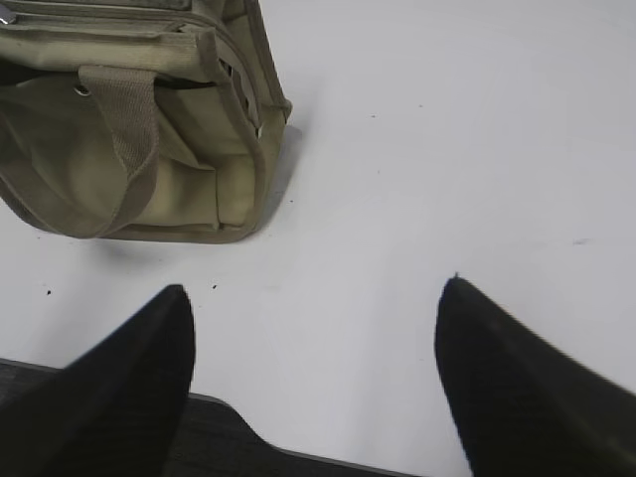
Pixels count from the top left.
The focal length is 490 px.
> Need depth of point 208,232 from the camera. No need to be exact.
I'd estimate 16 in.
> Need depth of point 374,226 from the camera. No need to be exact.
I'd estimate 16 in.
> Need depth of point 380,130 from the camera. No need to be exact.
I'd estimate 19 in.
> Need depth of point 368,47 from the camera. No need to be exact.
I'd estimate 22 in.
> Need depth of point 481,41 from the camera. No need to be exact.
I'd estimate 21 in.
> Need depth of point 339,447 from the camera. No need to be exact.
I'd estimate 12 in.
